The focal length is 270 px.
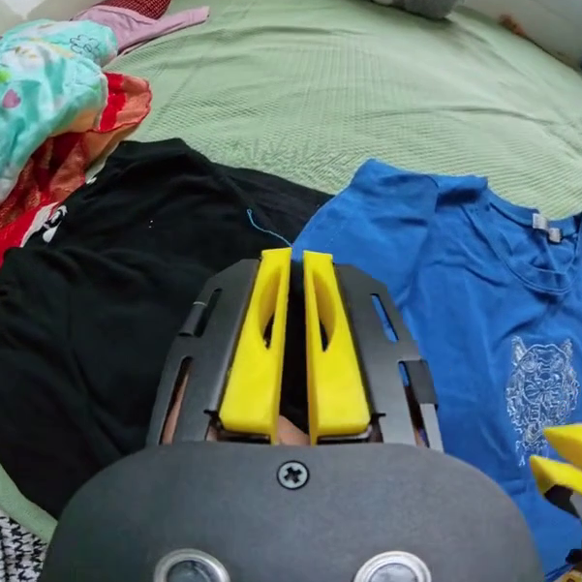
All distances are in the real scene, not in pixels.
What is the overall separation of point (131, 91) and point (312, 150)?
16.20 inches

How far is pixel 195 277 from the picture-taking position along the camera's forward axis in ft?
0.727

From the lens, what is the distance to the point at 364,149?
32.1 cm

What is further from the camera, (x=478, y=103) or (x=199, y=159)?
(x=478, y=103)

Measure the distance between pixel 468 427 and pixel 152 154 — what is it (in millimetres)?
461

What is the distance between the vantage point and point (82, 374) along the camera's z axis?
0.198 m

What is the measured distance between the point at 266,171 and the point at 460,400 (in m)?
0.329

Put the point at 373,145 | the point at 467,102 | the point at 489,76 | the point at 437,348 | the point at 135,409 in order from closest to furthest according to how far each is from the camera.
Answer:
the point at 135,409
the point at 437,348
the point at 373,145
the point at 467,102
the point at 489,76

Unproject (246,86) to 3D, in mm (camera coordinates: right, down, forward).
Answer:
(-80, -351, 383)

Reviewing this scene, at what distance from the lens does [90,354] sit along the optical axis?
20.4 cm

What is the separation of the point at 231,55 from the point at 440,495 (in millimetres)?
671

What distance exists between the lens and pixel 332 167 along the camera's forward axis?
1.016 ft

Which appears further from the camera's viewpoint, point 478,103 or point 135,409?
point 478,103

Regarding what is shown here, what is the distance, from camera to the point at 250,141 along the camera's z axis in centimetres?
33.2

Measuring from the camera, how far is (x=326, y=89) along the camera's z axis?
1.213 ft

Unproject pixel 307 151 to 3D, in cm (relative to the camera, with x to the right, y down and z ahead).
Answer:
(2.1, -17.8, 31.8)

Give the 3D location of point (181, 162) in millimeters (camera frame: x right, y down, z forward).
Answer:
(-129, -148, 279)

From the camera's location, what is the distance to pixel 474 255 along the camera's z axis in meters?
0.267

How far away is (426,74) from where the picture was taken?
402 millimetres

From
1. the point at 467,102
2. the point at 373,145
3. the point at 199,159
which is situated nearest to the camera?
the point at 199,159

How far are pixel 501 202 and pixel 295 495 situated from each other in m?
0.409

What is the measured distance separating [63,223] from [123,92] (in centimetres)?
33.8

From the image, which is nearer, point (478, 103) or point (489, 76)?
point (478, 103)
